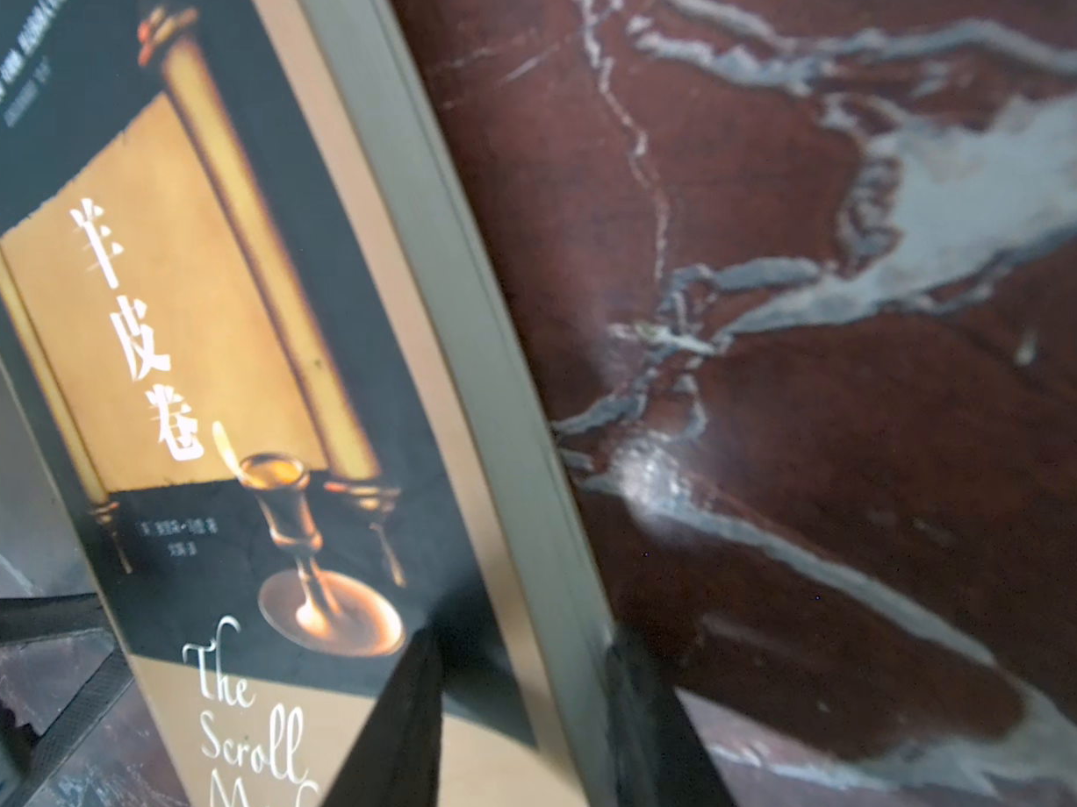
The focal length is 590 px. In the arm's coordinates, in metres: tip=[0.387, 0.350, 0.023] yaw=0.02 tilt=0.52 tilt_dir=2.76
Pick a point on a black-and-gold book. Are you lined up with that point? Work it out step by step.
Black-and-gold book: pixel (157, 93)
Going straight down, the gripper lands at: (522, 654)
Error right in the image ≈ -0.054 m
Error up in the image ≈ 0.080 m
Image right, in the arm's axes = (cos(yaw), sin(yaw)) = (cos(0.02), sin(0.02)) = (1.000, 0.020)
Image up, in the arm's axes = (-sin(yaw), cos(yaw)) = (-0.020, 1.000)
Move = error right × image right + error up × image up = -0.054 × (1.000, 0.020) + 0.080 × (-0.020, 1.000) = (-0.056, 0.079) m
Goal = tip + move = (0.387, 0.350) + (-0.056, 0.079) = (0.331, 0.429) m
Distance to move = √((-0.056)² + 0.079²) = 0.097 m
Lined up (within 0.02 m)? 0.097 ≥ 0.02, so no
